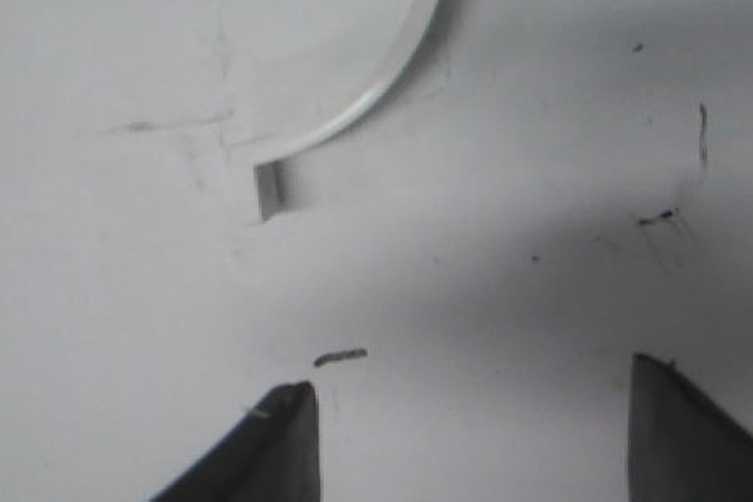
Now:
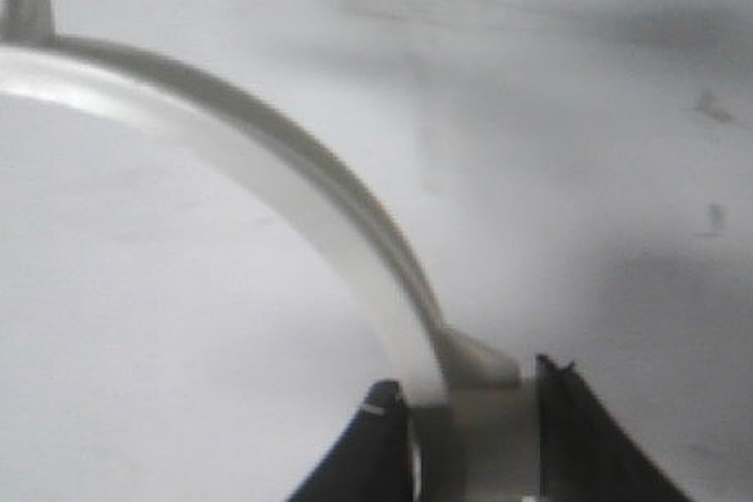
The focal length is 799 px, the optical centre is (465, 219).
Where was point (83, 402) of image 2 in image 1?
out of view
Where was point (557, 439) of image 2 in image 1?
on the gripper
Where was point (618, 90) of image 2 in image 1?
out of view
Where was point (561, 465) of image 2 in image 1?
on the gripper
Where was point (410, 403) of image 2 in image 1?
on the gripper
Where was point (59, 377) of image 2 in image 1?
out of view
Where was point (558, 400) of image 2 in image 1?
on the gripper
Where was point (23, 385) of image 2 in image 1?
out of view
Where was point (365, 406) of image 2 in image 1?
on the gripper
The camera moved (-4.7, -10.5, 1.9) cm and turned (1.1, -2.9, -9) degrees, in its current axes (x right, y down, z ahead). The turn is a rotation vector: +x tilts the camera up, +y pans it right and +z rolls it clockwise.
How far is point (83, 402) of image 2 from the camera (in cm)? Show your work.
In image 1: out of view, so can't triangulate
Depth ≈ 20.8 cm
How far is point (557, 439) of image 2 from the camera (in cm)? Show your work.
In image 1: it moves with the camera, so can't triangulate
Depth ≈ 9.5 cm
